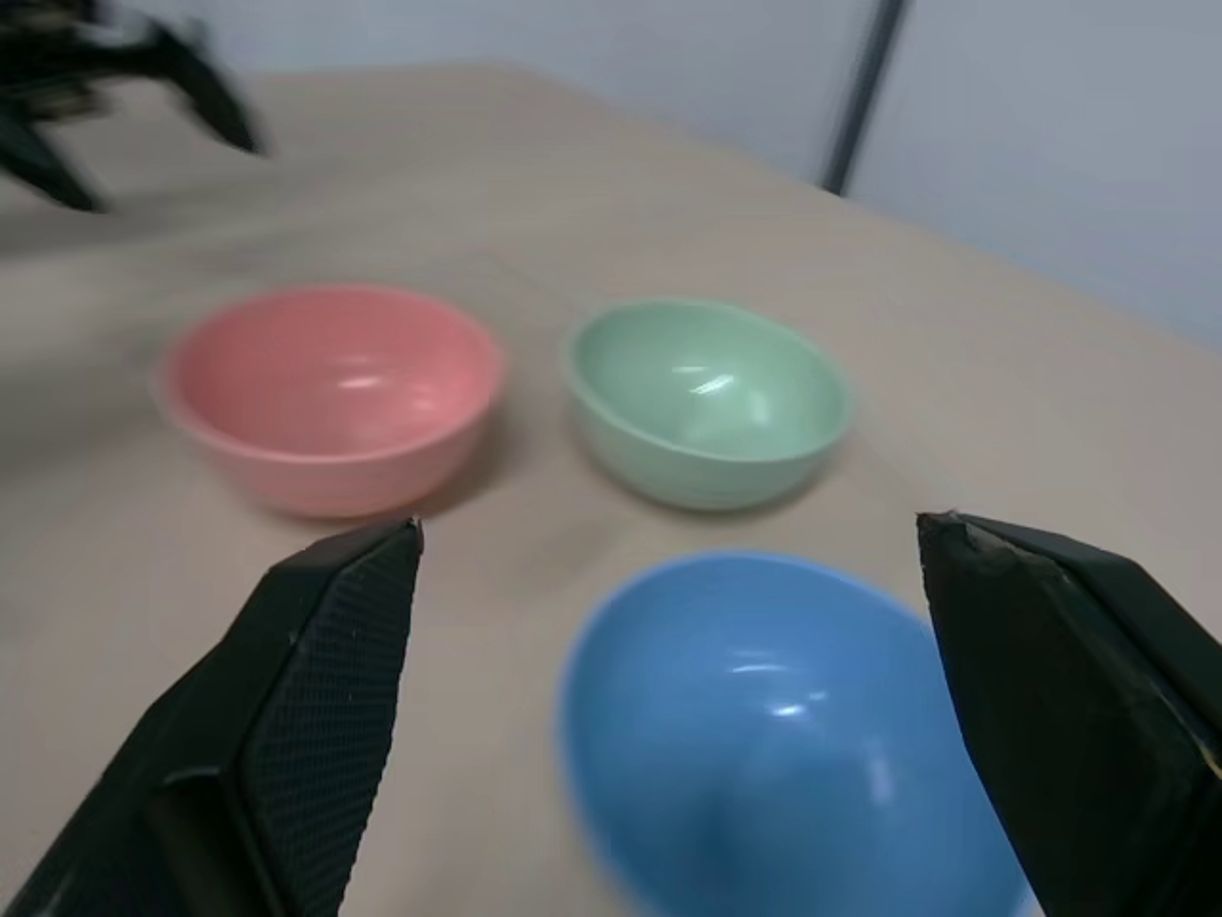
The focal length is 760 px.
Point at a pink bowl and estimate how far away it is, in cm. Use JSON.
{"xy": [337, 400], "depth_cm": 34.6}
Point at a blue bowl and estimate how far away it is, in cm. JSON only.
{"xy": [766, 755], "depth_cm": 23.9}
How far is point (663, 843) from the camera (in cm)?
21.1
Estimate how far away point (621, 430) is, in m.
0.29
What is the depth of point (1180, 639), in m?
0.06
